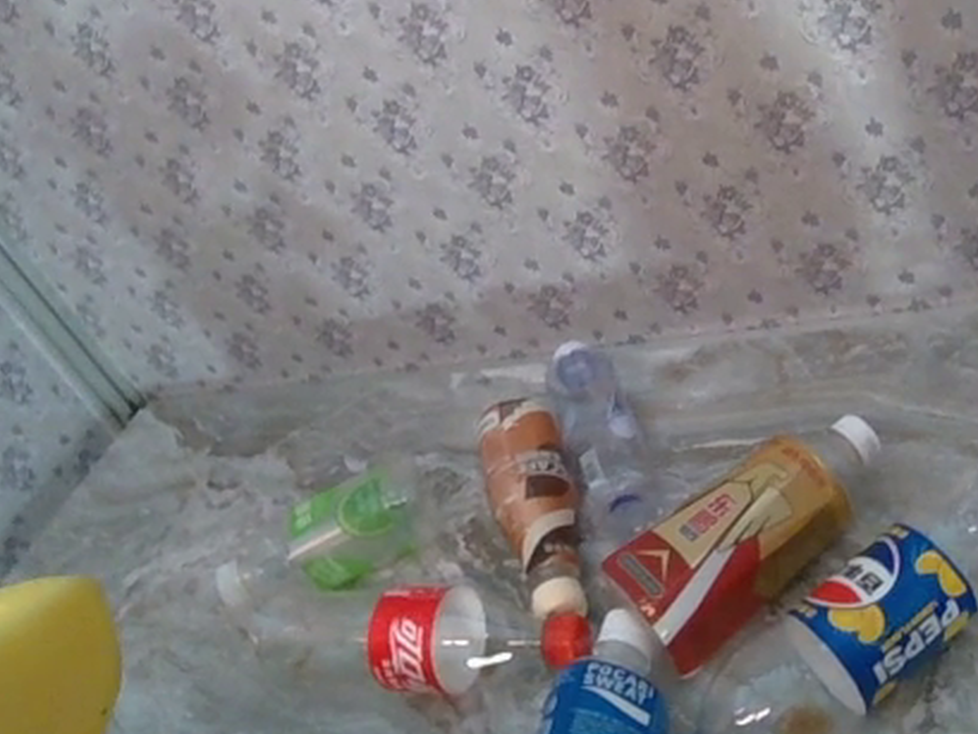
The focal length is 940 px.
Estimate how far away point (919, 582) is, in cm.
45.3
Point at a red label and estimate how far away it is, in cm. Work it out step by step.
Position in the image: (402, 663)
Edge pixels: (402, 689), (407, 586)
Apparent size = sqrt((407 - 402)^2 + (689 - 586)^2) = 103 px
Real size ≈ 5.7 cm
Distance = focal length * real size / apparent size = 940 * 5.7 / 103 = 52.0 cm
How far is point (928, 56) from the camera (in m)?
0.598
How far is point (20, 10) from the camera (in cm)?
75.9
